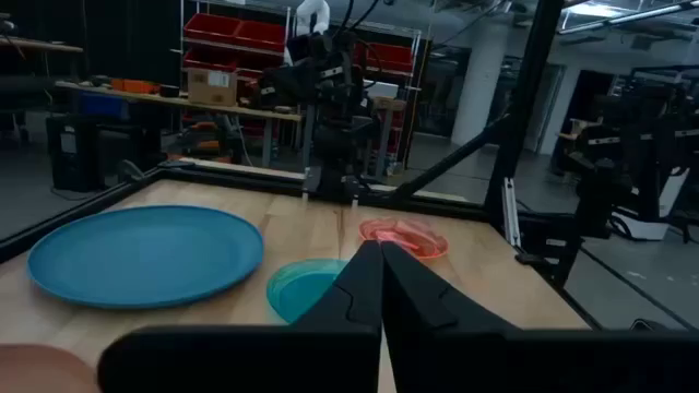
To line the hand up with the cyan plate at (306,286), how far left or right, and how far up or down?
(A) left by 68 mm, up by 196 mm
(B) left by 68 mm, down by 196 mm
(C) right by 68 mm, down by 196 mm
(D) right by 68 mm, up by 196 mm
(B)

